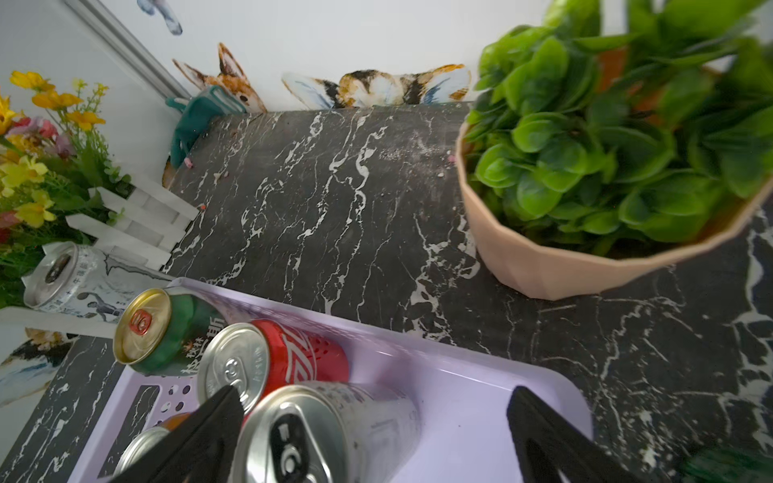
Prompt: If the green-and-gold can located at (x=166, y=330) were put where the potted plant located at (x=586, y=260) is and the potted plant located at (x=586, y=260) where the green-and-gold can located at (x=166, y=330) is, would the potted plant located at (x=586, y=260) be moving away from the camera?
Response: Yes.

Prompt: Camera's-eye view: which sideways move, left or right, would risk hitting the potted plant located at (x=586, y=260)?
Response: Right.

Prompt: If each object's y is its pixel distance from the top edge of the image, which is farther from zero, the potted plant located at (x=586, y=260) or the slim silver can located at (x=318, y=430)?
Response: The slim silver can.

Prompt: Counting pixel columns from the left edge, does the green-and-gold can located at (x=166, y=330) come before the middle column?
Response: Yes.

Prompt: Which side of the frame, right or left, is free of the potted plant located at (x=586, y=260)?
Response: Left.

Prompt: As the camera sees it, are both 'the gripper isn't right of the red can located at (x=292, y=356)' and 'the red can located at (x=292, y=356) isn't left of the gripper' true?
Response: No.

